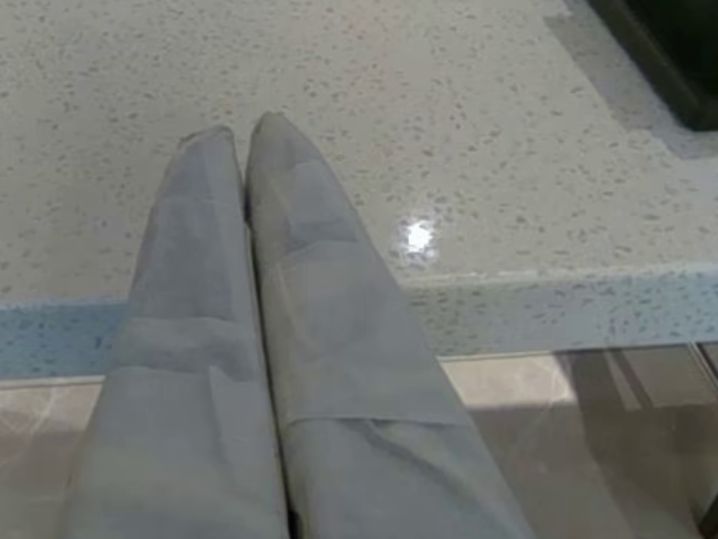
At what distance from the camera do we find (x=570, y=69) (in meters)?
0.421

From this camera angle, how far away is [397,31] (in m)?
0.427

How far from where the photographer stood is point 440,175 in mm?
365

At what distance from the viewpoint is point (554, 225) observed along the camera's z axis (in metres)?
0.355

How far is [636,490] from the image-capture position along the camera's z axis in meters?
1.307

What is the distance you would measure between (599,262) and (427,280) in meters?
0.059

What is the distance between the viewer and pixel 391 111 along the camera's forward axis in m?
0.389

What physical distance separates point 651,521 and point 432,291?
1.046 meters

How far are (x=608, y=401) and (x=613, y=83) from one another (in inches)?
40.35

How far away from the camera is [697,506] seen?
1307 mm

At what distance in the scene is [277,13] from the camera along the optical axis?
42.6cm

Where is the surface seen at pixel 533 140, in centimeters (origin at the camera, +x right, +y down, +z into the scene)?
(6.2, -4.8, 38.6)

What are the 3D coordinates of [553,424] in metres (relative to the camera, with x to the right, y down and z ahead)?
(0.236, 0.196, 1.354)

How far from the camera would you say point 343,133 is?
0.375m

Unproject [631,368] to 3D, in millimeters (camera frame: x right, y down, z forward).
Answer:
(349, 129, 1430)

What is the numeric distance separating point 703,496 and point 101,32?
110.8cm
